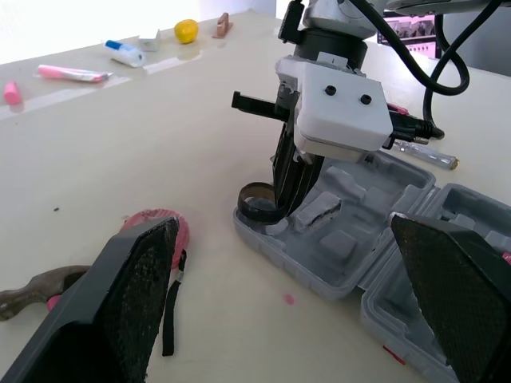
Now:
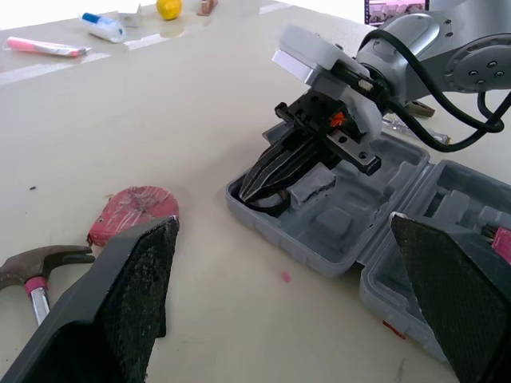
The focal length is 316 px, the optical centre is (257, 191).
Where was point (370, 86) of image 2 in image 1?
moved
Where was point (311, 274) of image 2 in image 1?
[314, 298]
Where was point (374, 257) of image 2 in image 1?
[374, 282]
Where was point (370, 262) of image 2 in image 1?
[371, 286]
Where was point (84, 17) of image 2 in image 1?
[107, 44]
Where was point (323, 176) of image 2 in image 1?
[328, 200]
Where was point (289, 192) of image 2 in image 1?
[294, 216]
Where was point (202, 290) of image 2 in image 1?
[209, 310]
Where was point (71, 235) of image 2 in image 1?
[89, 256]
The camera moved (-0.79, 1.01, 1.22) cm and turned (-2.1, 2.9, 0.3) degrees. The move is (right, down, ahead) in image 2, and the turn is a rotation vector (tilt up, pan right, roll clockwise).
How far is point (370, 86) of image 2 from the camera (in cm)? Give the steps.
In image 1: it moved, so can't triangulate
Estimated depth: about 18.2 cm
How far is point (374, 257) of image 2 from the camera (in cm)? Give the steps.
In image 1: (374, 282)
Lens distortion: small
With the camera's turn undone = (374, 282) rotated by (2.1, -2.9, -0.3) degrees = (356, 268)
Disparity in x = 356 - 374 = -18 px
Pixels from centre = 356 - 257 = 99 px
Depth = (focal length * move right - pixels from centre * move ahead) / disparity = (316 * (-0.79) - 99 * 1.22) / (-18) = (-249.64 - 120.78) / (-18) = -370.42 / (-18) = 20.6 cm
